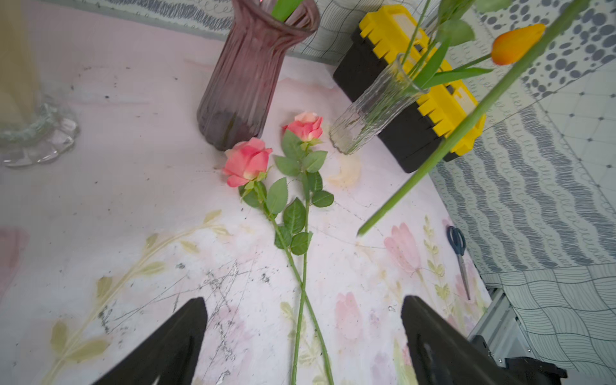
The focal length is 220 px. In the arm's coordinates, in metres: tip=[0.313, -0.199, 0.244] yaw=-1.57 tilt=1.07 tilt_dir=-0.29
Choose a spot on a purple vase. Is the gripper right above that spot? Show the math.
Purple vase: pixel (234, 107)
Spot straight below the gripper: (221, 318)
Gap right in the picture ~ -0.041 m (measured parallel to the ground, though from here the point appears right of the landing spot)
Gap up in the picture ~ 0.218 m
Picture right, in the arm's axes = (cos(yaw), sin(yaw)) = (cos(-1.57), sin(-1.57)) = (0.001, -1.000)
Picture up, in the arm's axes = (-sin(yaw), cos(yaw)) = (1.000, 0.001)
Move = gap right * picture right + gap up * picture up = -0.041 * (0.001, -1.000) + 0.218 * (1.000, 0.001) = (0.218, 0.041) m
Goal = tip + move = (0.313, -0.199) + (0.218, 0.041) = (0.531, -0.158) m
Distance to move = sqrt(0.218**2 + 0.041**2) = 0.222 m
Lined up (within 0.02 m)? 0.222 >= 0.02, so no
